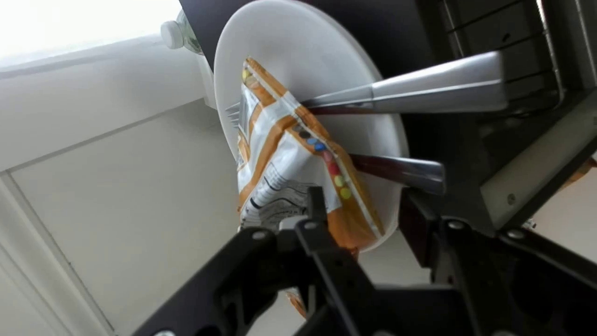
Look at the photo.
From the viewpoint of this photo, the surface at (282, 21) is 18.1 centimeters away.
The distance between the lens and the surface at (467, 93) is 12.2 centimeters.
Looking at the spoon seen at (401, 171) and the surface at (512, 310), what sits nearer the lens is the surface at (512, 310).
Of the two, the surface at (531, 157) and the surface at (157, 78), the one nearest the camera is the surface at (531, 157).
